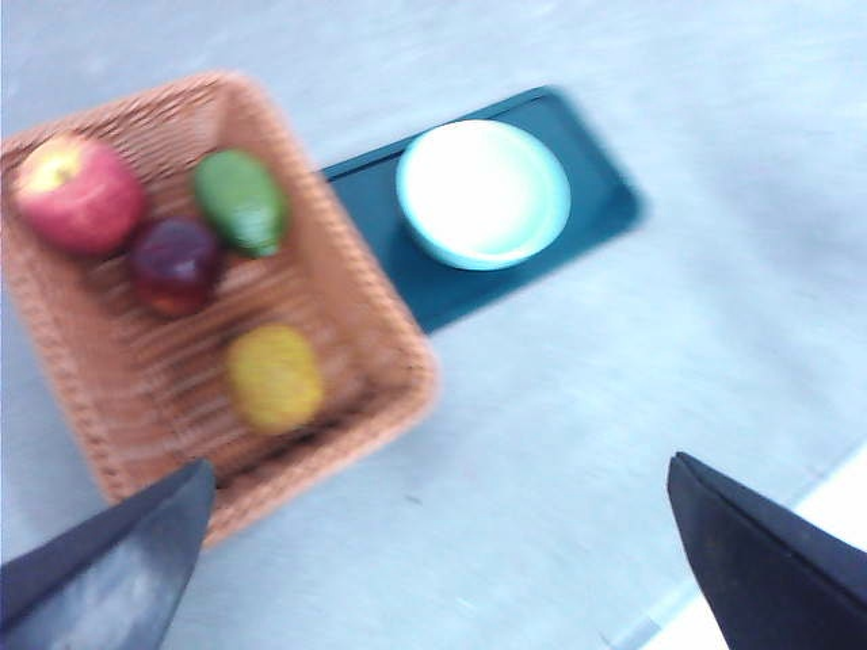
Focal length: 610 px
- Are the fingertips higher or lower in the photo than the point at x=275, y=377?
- In the photo, the fingertips appear lower than the point at x=275, y=377.
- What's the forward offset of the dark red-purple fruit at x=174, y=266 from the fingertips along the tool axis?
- Looks like 263 millimetres.
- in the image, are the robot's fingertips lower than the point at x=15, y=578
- No.
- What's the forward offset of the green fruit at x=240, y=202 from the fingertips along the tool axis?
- Looks like 305 millimetres.
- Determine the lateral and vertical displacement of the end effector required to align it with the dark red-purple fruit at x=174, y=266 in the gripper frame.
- Go 167 millimetres left and 27 millimetres down.
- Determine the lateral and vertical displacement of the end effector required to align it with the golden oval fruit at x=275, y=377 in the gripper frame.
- It's 103 millimetres left and 89 millimetres down in the gripper's frame.
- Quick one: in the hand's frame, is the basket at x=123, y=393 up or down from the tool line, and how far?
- The gripper's vertical error to the basket at x=123, y=393, expressed in its own frame, is 104 millimetres down.
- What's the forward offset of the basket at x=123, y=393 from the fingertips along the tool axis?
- Looks like 242 millimetres.
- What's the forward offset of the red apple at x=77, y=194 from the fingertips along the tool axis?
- Looks like 273 millimetres.
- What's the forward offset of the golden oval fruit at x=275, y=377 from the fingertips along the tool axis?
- Looks like 234 millimetres.
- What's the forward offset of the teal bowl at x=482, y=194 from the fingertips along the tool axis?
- Looks like 407 millimetres.
